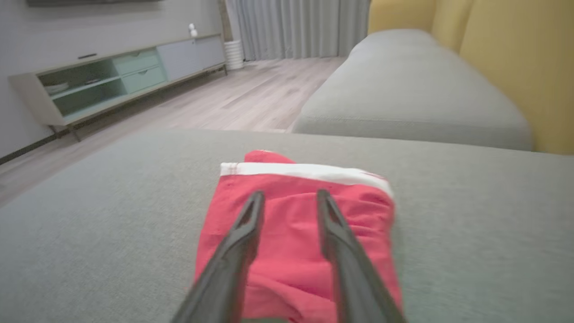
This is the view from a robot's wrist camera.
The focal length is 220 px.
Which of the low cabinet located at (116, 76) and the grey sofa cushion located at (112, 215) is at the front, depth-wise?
the grey sofa cushion

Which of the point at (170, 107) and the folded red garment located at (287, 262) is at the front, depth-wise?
the folded red garment located at (287, 262)

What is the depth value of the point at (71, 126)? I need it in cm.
161.4 cm

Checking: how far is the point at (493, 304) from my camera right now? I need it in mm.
149 mm

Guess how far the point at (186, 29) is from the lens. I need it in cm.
268.1 cm

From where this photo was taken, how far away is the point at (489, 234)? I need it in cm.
19.2 cm

